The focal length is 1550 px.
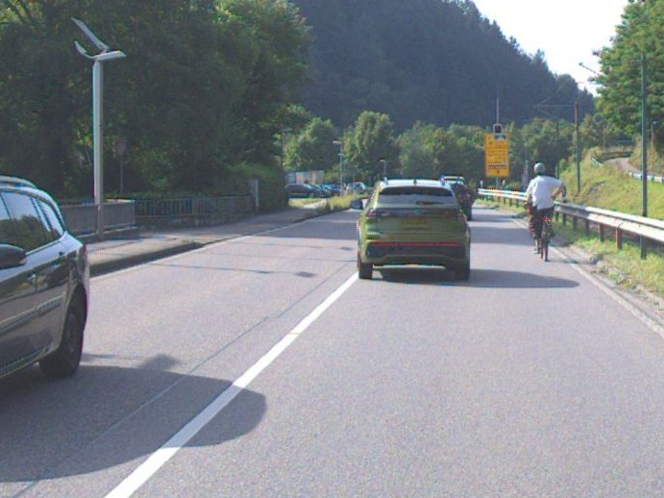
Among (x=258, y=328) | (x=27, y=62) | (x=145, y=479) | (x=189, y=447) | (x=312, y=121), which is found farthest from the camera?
(x=312, y=121)

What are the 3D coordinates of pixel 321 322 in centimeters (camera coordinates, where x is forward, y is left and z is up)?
(1680, 10, -75)

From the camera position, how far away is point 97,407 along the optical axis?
10754 millimetres

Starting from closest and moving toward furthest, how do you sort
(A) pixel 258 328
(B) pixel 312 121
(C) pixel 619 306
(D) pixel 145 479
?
(D) pixel 145 479 < (A) pixel 258 328 < (C) pixel 619 306 < (B) pixel 312 121

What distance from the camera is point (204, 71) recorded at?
50.4 metres

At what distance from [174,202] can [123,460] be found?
139ft

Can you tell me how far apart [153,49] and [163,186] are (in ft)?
22.7

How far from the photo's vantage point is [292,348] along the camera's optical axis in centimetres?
1418

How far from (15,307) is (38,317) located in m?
0.23

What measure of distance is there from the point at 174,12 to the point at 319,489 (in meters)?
44.6

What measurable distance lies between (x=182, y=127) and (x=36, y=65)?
494 cm

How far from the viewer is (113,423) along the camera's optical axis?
391 inches

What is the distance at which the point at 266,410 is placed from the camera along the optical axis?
10461mm

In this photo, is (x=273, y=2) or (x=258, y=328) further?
(x=273, y=2)

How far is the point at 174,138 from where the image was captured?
5028 cm

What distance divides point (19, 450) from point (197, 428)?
1.25 metres

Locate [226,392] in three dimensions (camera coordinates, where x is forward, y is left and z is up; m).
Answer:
(11.25, 0.74, -0.97)

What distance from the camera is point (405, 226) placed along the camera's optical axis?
74.8ft

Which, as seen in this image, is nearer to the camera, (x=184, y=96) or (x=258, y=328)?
(x=258, y=328)

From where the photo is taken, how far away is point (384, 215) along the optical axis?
22844 millimetres

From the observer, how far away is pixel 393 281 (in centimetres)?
2361

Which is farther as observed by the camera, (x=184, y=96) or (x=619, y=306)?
(x=184, y=96)

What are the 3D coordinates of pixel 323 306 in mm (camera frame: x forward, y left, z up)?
(18832, 90, -655)
